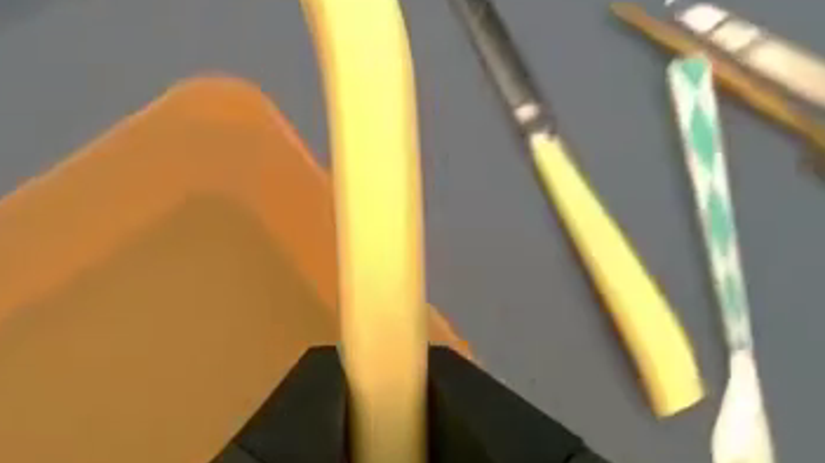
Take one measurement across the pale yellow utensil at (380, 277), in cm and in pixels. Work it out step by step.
Real span ≈ 1.1 cm
Opposite edges: (340, 281), (424, 274)
Apparent span = sqrt((424 - 340)^2 + (281 - 274)^2) = 84 px
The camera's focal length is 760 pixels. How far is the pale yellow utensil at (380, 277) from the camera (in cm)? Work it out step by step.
Depth = focal length * real span / apparent span = 760 * 1.1 / 84 = 10.0 cm
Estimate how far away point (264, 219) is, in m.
0.28
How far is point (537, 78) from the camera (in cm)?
30.4
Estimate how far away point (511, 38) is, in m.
0.31
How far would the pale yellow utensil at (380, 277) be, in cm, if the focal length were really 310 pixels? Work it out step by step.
Depth = focal length * real span / apparent span = 310 * 1.1 / 84 = 4.1 cm
